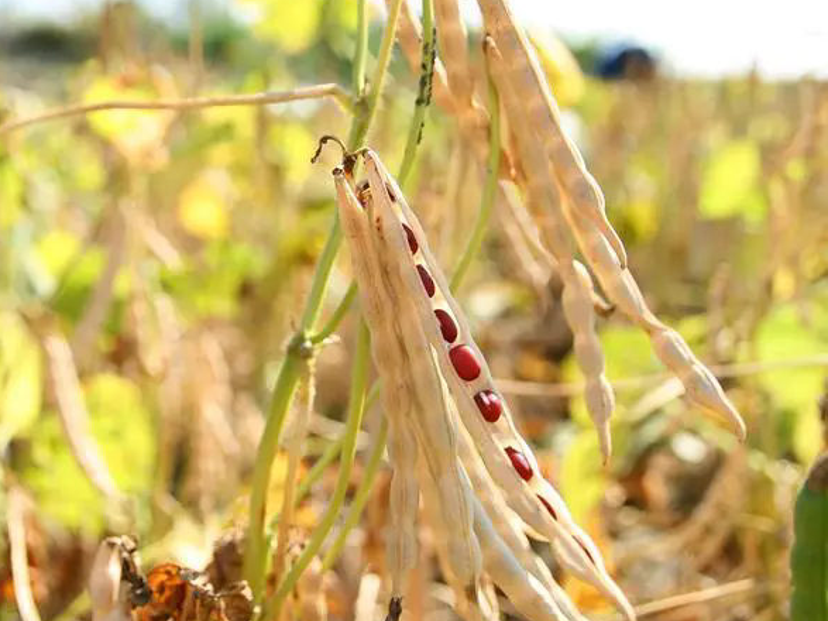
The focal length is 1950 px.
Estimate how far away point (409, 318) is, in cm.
36.2
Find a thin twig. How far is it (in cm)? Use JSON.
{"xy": [123, 105], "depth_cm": 41.0}
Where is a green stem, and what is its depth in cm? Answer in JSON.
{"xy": [340, 481], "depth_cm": 40.4}
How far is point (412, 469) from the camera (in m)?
0.36
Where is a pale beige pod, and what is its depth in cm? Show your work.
Position in the image: (480, 387)
Opposite edges: (361, 154), (628, 616)
Apparent span = √((628 − 361)² + (616 − 154)²) = 534 px
Physical span ≈ 10.0 cm
Distance from the camera = focal length × physical span ÷ apparent span = 1950 × 10.0 ÷ 534 = 36.5 cm
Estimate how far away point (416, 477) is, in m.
0.36
